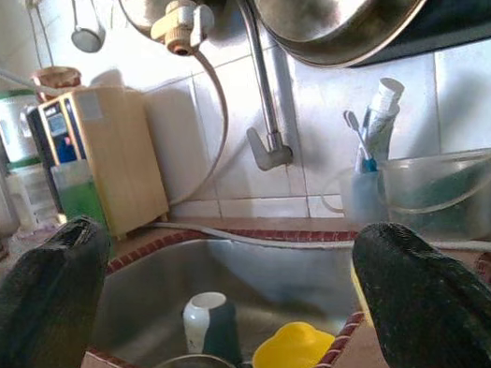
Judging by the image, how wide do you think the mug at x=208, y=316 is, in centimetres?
7.5 centimetres
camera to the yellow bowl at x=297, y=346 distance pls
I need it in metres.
0.478 metres
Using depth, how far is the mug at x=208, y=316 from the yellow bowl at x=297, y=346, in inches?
5.0 inches
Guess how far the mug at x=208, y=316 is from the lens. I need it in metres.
0.529 metres
